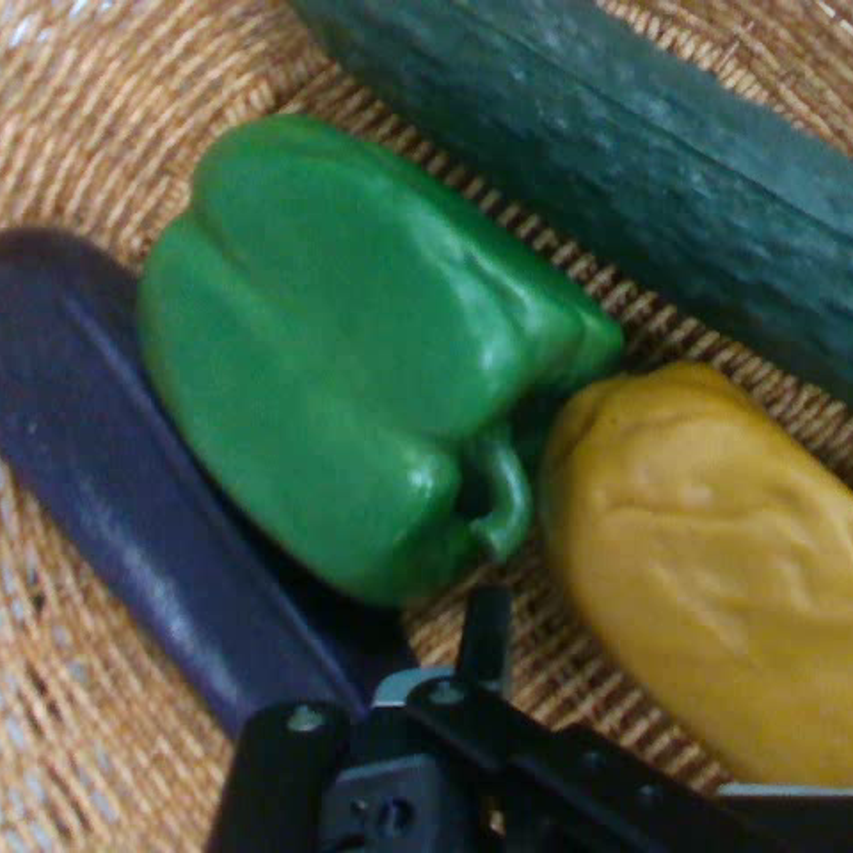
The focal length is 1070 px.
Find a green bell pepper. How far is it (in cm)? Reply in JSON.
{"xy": [350, 347], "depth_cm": 18.2}
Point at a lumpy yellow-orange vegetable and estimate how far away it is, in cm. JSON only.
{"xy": [761, 569], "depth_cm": 16.5}
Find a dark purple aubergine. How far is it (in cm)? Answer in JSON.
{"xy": [121, 482], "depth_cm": 20.3}
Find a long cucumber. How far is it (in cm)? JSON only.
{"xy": [795, 231], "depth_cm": 17.5}
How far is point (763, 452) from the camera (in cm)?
17.1
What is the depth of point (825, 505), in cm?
16.4
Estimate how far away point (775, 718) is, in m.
0.17
